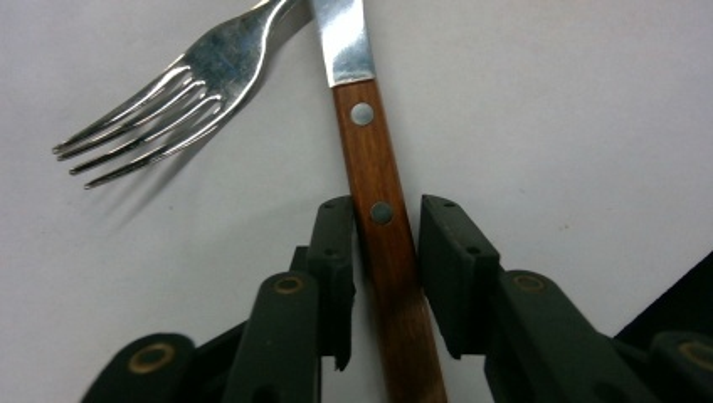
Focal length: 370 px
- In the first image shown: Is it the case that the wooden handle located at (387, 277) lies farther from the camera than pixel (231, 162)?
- No
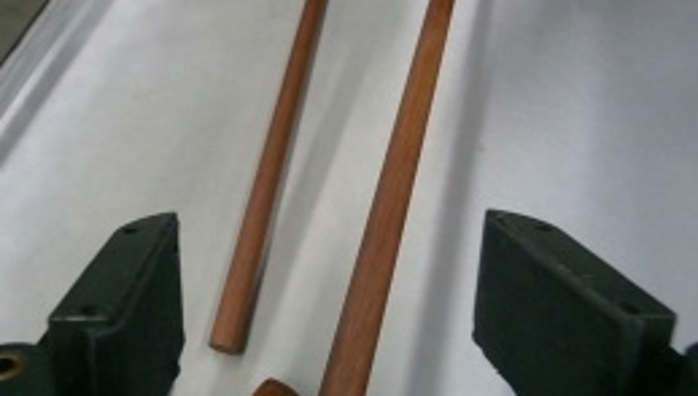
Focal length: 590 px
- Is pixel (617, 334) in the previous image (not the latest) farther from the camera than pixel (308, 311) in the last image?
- No
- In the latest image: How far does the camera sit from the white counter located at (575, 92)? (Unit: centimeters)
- 20.1 centimetres
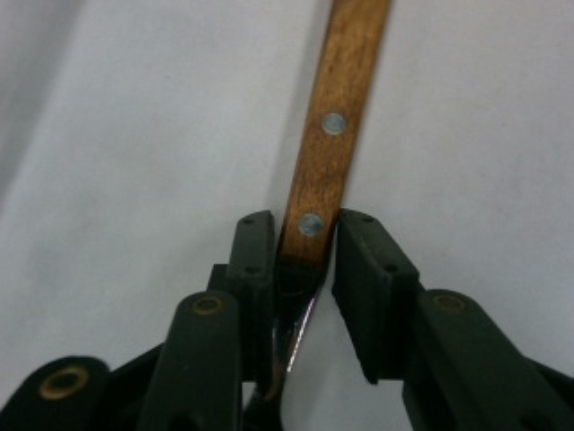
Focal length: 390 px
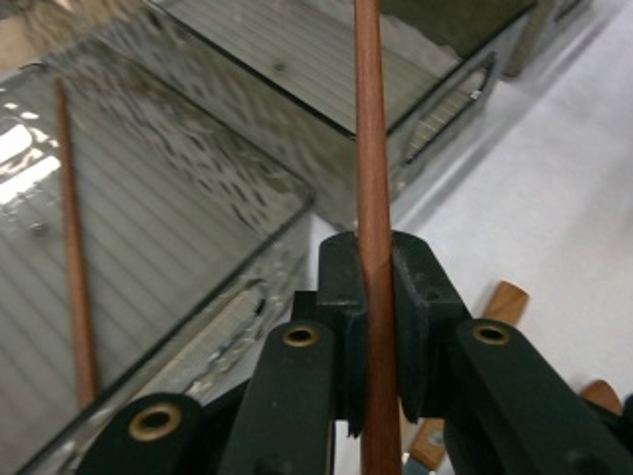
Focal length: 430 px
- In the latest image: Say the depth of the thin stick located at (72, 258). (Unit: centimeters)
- 21.8 centimetres
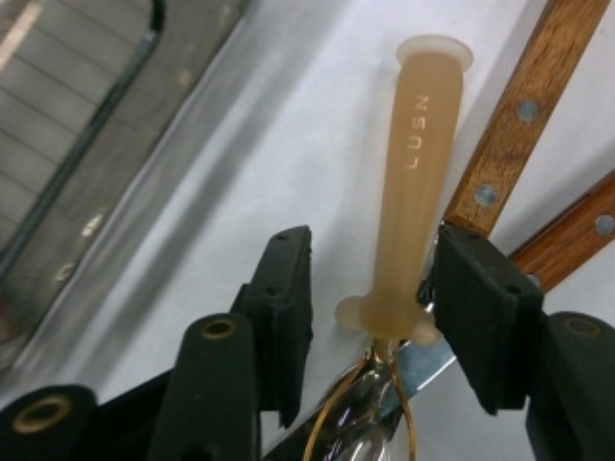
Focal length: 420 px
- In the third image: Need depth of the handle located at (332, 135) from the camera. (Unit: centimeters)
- 8.8 centimetres
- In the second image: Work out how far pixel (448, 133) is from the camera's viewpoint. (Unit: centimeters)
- 19.2 centimetres
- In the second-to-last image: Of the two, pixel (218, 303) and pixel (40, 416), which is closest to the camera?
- Pixel (218, 303)
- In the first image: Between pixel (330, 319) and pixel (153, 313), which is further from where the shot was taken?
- Pixel (153, 313)
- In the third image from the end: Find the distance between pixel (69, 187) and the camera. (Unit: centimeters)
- 11.0 centimetres
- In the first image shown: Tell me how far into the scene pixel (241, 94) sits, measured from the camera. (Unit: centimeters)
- 11.0 centimetres
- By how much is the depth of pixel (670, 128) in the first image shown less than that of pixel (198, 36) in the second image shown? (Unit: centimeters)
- 9.9 centimetres
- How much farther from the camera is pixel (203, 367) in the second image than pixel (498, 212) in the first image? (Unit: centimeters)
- 4.0 centimetres
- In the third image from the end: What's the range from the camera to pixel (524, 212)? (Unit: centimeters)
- 11.3 centimetres
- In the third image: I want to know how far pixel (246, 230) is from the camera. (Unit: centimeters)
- 8.7 centimetres
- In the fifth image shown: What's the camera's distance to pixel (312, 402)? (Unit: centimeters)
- 12.0 centimetres
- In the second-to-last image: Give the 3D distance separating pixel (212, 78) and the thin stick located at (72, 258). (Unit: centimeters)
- 11.5 centimetres
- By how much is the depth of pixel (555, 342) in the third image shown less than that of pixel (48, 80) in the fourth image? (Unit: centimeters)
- 18.4 centimetres
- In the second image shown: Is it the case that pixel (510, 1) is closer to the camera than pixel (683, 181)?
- No
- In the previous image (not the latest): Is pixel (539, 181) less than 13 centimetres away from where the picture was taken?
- No
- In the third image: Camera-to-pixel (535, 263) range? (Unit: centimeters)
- 11.2 centimetres
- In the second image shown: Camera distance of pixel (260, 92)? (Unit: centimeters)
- 19.9 centimetres
